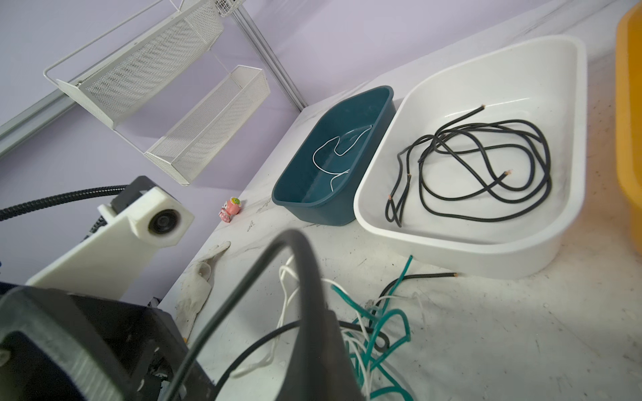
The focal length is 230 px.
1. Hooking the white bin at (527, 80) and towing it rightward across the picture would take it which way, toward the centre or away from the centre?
away from the centre
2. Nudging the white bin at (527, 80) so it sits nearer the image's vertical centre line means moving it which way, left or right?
left
